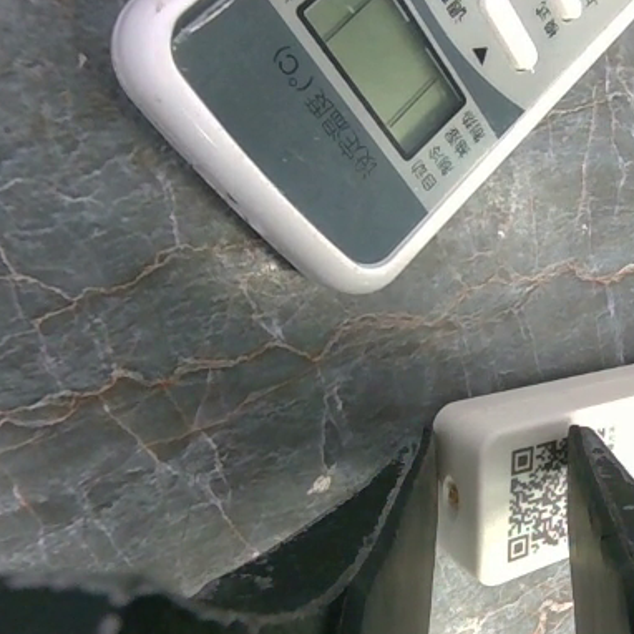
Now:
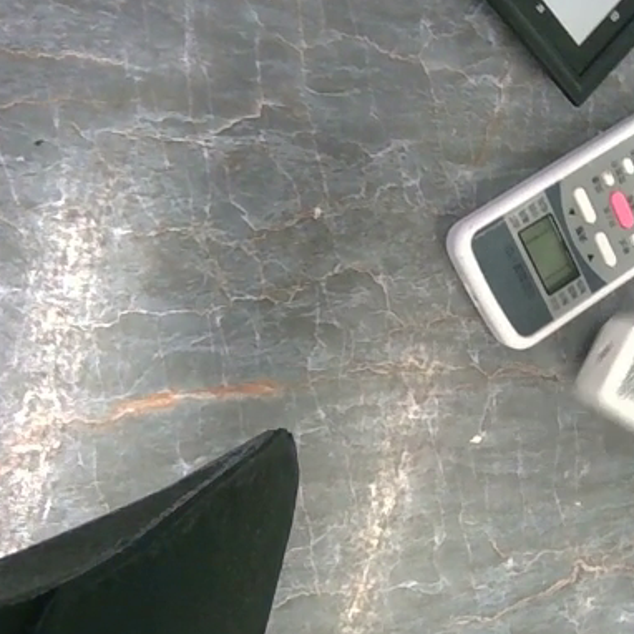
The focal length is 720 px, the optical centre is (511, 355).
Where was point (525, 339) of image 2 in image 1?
[372, 270]
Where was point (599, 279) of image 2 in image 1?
[508, 104]
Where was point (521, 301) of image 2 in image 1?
[344, 184]
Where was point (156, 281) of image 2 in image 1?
out of view
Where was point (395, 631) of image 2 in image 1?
out of view
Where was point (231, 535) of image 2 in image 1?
on the gripper
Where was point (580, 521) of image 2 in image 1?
hidden
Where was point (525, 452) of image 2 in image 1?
hidden
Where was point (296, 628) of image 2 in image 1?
out of view
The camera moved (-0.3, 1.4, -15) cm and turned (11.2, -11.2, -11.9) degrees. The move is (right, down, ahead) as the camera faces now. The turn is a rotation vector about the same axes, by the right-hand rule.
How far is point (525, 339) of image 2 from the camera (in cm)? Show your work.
Same point in image 1: (372, 270)
Lens distortion: small
Corrected for the turn = (372, 270) rotated by (-11.2, 11.2, 11.9) degrees = (520, 399)
Shift in y = 399 - 339 = 60 px
Pixels from centre = 399 - 355 = 44 px
Depth = (focal length * move down - pixels from centre * move ahead) / shift = (720 * 1.4 - 44 * (-15)) / 60 = (1008 - (-660)) / 60 = 1668 / 60 = 27.8 cm
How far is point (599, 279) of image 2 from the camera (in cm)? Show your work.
Same point in image 1: (508, 104)
Lens distortion: small
Corrected for the turn = (508, 104) rotated by (-11.2, 11.2, 11.9) degrees = (684, 268)
Shift in x = 684 - 599 = 85 px
Pixels from centre = 684 - 511 = 173 px
Depth = (focal length * move right - pixels from centre * move ahead) / shift = (720 * (-0.3) - 173 * (-15)) / 85 = (-216 - (-2595)) / 85 = 2379 / 85 = 28.0 cm
